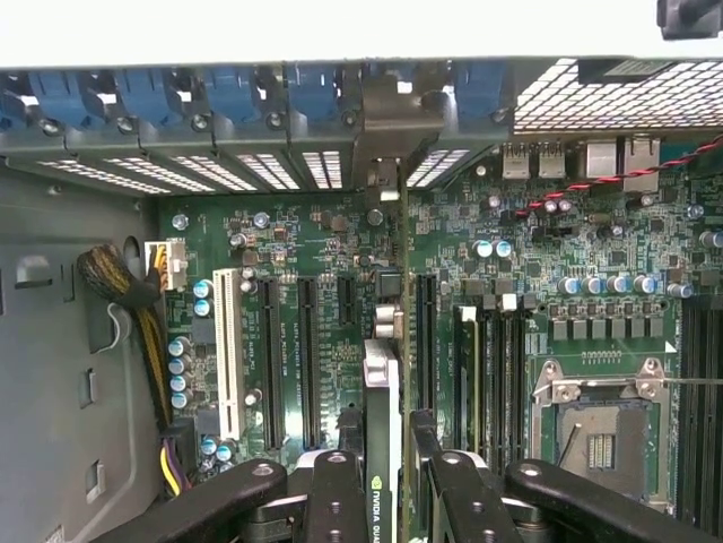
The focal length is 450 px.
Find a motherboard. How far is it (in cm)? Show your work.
Location: (554, 316)
Opposite edges: (170, 336), (690, 336)
Span in the image = 690 − 170 = 520 px
Actual span ≈ 27.9 cm
Distance from the camera = focal length × actual span / span in the image = 450 × 27.9 / 520 = 24.1 cm
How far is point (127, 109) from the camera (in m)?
0.110
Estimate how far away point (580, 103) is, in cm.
15.9
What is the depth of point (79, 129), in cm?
11.7
